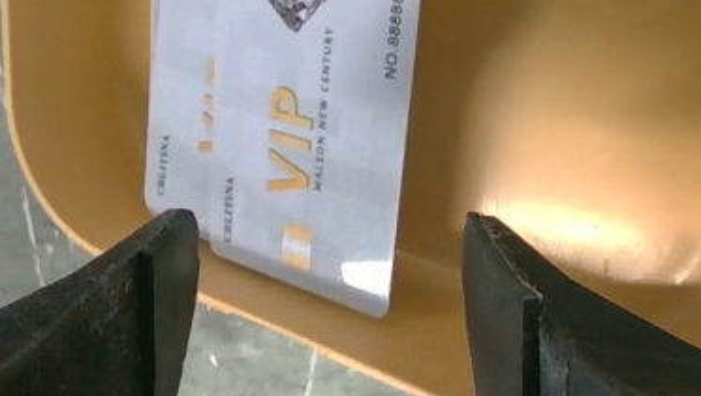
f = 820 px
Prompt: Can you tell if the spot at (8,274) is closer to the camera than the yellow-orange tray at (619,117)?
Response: No.

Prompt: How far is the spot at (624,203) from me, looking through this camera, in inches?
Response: The spot at (624,203) sits about 7.1 in away.

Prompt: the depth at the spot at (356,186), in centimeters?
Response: Around 18.6 cm.

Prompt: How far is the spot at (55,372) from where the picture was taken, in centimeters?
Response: The spot at (55,372) sits about 8.4 cm away.

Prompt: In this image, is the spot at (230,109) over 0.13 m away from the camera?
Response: Yes.

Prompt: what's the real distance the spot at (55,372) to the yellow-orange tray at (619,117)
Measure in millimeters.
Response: Somewhere around 131 mm.

